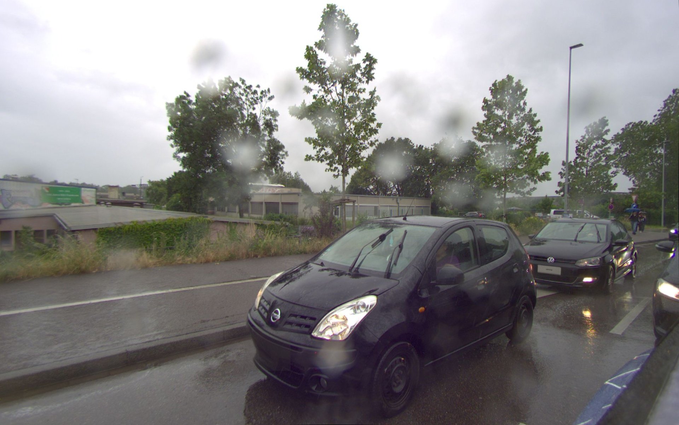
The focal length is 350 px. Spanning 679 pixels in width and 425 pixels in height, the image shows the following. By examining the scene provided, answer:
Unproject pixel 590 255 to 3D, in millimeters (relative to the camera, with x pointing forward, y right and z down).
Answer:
(6507, 4738, 829)

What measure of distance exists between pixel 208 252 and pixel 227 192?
964 inches

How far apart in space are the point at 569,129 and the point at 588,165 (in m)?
6.08

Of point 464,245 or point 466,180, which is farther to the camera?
point 466,180

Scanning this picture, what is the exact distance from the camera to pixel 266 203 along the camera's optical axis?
53.8 m

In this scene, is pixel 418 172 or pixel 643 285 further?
pixel 418 172

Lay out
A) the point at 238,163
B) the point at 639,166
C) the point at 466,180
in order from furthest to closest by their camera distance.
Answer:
1. the point at 466,180
2. the point at 639,166
3. the point at 238,163

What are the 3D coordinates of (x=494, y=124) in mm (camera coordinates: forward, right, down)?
(19667, 8952, -4495)

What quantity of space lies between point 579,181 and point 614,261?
81.3ft

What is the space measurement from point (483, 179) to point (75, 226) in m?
20.4

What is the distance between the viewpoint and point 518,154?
19220mm

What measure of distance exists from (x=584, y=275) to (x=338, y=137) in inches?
295

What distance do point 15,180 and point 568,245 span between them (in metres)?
56.1

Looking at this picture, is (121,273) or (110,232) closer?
(121,273)

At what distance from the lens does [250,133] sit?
119 feet

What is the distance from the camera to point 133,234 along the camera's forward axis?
56.8 feet

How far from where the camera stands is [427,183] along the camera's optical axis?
7017 centimetres

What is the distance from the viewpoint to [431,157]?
69264 mm

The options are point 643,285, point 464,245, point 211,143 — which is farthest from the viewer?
point 211,143

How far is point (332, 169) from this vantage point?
44.0 feet

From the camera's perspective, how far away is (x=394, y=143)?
74.4 metres

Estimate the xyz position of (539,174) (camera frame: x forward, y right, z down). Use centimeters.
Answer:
(2008, 1170, -189)

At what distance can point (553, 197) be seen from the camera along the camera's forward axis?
67.9 m
